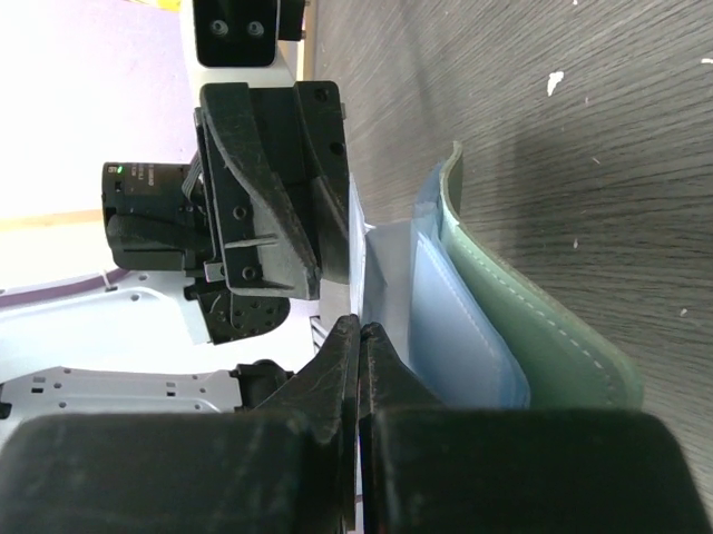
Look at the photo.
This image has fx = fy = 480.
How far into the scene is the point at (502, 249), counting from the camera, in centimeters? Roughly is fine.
Approx. 23 cm
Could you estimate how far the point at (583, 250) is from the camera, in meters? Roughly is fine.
Approx. 0.18 m
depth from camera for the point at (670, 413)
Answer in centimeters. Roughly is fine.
Approx. 15 cm
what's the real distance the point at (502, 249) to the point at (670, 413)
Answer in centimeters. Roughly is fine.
Approx. 10 cm
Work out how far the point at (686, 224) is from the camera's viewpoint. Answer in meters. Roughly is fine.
Approx. 0.14 m
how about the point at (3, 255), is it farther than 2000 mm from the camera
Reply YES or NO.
NO
